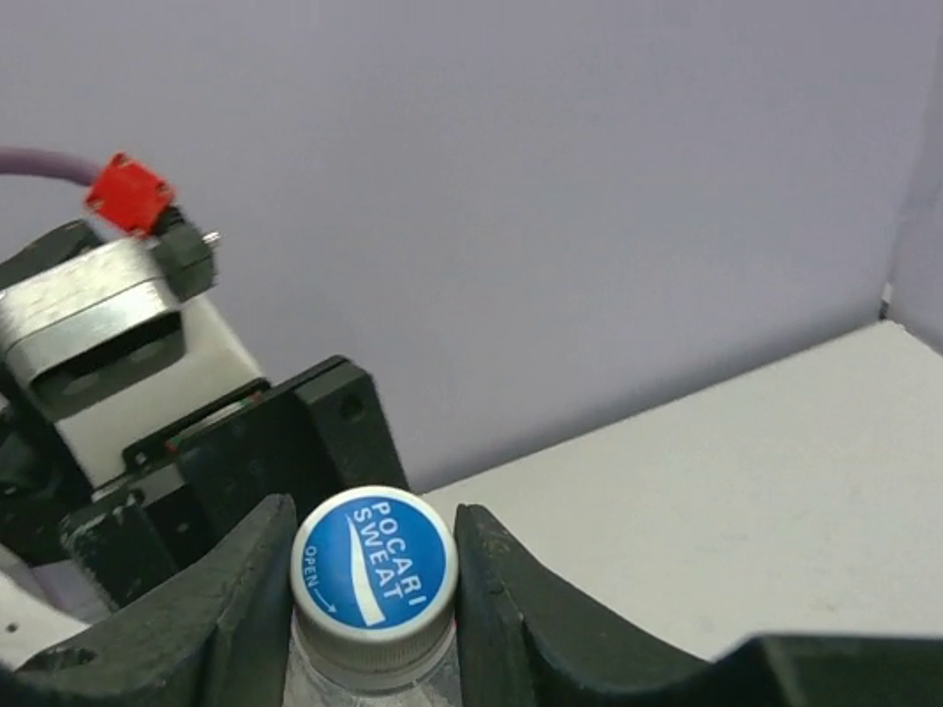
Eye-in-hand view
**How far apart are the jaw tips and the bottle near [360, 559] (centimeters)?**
Roughly 2.3 cm

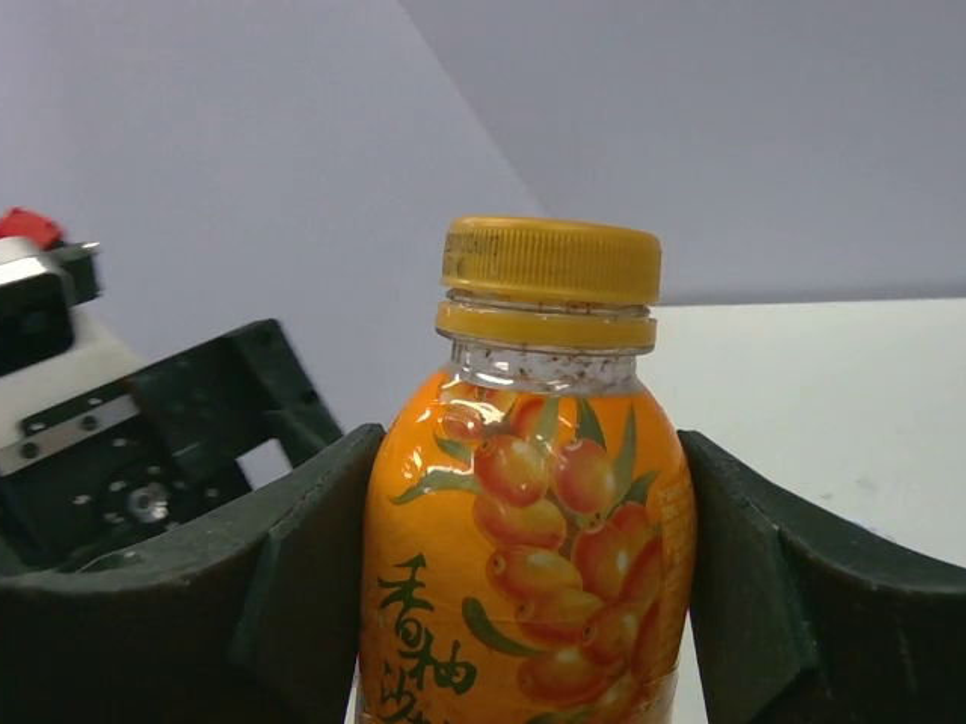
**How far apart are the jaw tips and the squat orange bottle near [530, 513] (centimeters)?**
Roughly 4.9 cm

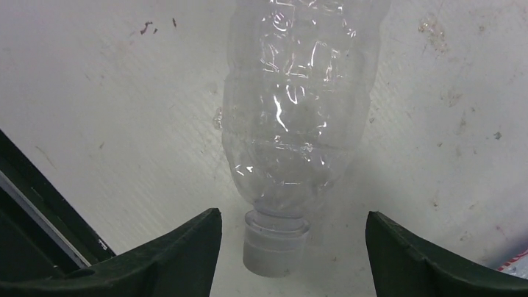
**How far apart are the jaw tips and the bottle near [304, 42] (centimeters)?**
Roughly 8.8 cm

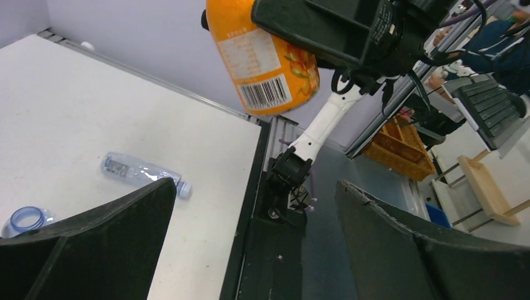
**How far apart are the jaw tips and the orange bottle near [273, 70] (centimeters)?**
Roughly 7.7 cm

